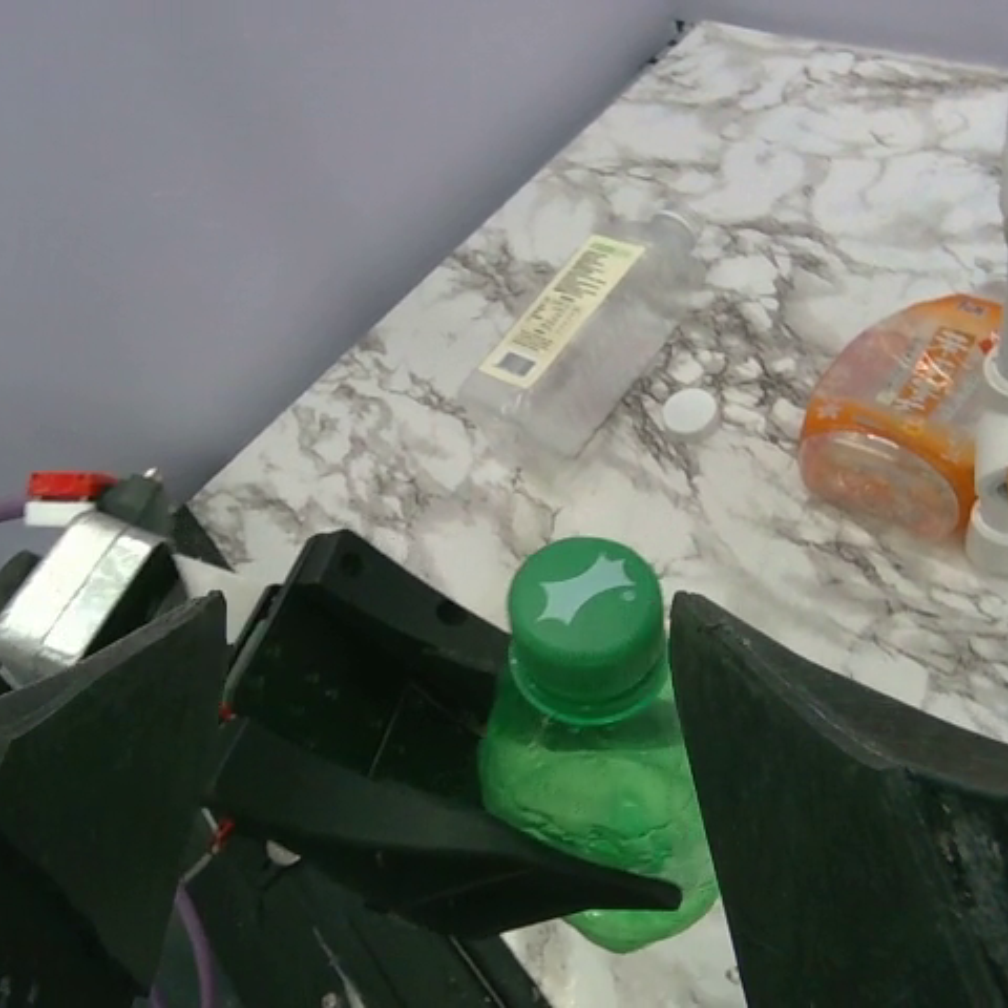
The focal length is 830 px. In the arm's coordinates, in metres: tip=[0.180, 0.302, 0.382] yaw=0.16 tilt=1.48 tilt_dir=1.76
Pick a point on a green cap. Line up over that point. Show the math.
Green cap: at (584, 597)
Spot straight below the gripper: (542, 718)
Gap right in the picture ≈ 0.024 m
Gap up in the picture ≈ 0.004 m
Picture right, in the arm's axes = (cos(yaw), sin(yaw)) = (cos(0.16), sin(0.16)) = (0.987, 0.159)
Picture up, in the arm's axes = (-sin(yaw), cos(yaw)) = (-0.159, 0.987)
Move = gap right × picture right + gap up × picture up = 0.024 × (0.987, 0.159) + 0.004 × (-0.159, 0.987) = (0.023, 0.008) m
Goal = tip + move = (0.180, 0.302) + (0.023, 0.008) = (0.203, 0.310) m
Distance to move = √(0.023² + 0.008²) = 0.024 m
Lined up before moving (within 0.02 m)? 0.024 ≥ 0.02, so no
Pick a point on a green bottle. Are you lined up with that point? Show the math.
Green bottle: at (584, 765)
Spot straight below the gripper: (542, 718)
Gap right in the picture ≈ 0.008 m
Gap up in the picture ≈ -0.010 m
Picture right, in the arm's axes = (cos(yaw), sin(yaw)) = (cos(0.16), sin(0.16)) = (0.987, 0.159)
Picture up, in the arm's axes = (-sin(yaw), cos(yaw)) = (-0.159, 0.987)
Move = gap right × picture right + gap up × picture up = 0.008 × (0.987, 0.159) + (-0.010) × (-0.159, 0.987) = (0.009, -0.009) m
Goal = tip + move = (0.180, 0.302) + (0.009, -0.009) = (0.189, 0.293) m
Distance to move = √(0.009² + (-0.009)²) = 0.013 m
Lined up (within 0.02 m)? 0.013 < 0.02, so yes
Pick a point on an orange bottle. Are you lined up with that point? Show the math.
Orange bottle: at (893, 410)
Spot straight below the gripper: (542, 718)
Gap right in the picture ≈ 0.147 m
Gap up in the picture ≈ 0.250 m
Picture right, in the arm's axes = (cos(yaw), sin(yaw)) = (cos(0.16), sin(0.16)) = (0.987, 0.159)
Picture up, in the arm's axes = (-sin(yaw), cos(yaw)) = (-0.159, 0.987)
Move = gap right × picture right + gap up × picture up = 0.147 × (0.987, 0.159) + 0.250 × (-0.159, 0.987) = (0.105, 0.270) m
Goal = tip + move = (0.180, 0.302) + (0.105, 0.270) = (0.285, 0.572) m
Distance to move = √(0.105² + 0.270²) = 0.290 m
Lined up (within 0.02 m)? 0.290 ≥ 0.02, so no
